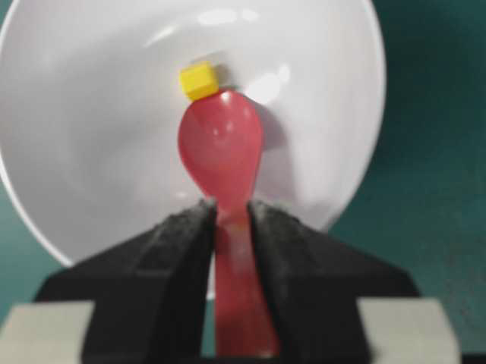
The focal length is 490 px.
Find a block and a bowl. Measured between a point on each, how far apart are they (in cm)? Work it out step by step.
Block: at (199, 80), depth: about 22.0 cm
Bowl: at (92, 114), depth: about 22.5 cm
Gap across the image: about 5.1 cm
Depth gap = 22.5 - 22.0 = 0.5 cm
Straight-line distance = sqrt(gap across the image^2 + depth gap^2) = sqrt(5.1^2 + 0.5^2) = 5.1 cm
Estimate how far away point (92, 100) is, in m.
0.225
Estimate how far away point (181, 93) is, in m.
0.233
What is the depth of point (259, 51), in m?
0.223
